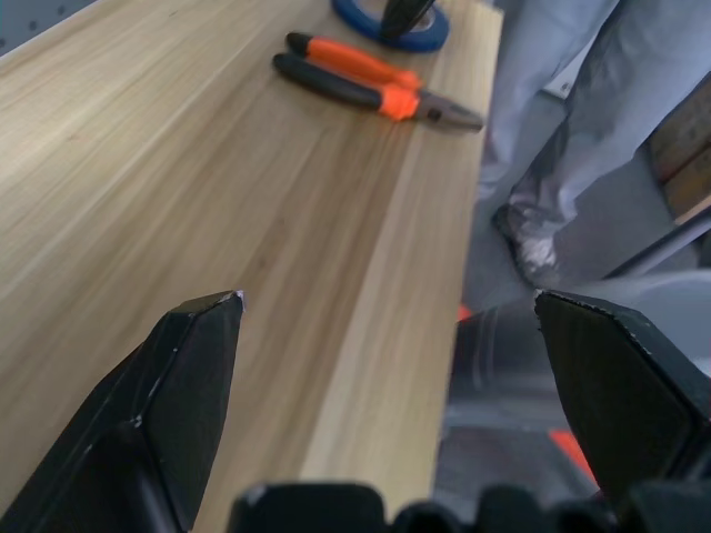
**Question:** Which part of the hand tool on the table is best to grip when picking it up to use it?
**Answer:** its padded handles

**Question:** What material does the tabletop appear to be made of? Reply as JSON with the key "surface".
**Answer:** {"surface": "wood"}

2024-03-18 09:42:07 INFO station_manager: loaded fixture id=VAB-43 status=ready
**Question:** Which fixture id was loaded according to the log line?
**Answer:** VAB-43

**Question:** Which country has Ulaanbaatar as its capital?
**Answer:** Ulaanbaatar is the capital of Mongolia.

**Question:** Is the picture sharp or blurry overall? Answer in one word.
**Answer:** Blurry

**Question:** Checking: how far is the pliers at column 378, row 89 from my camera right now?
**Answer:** 12.0 in

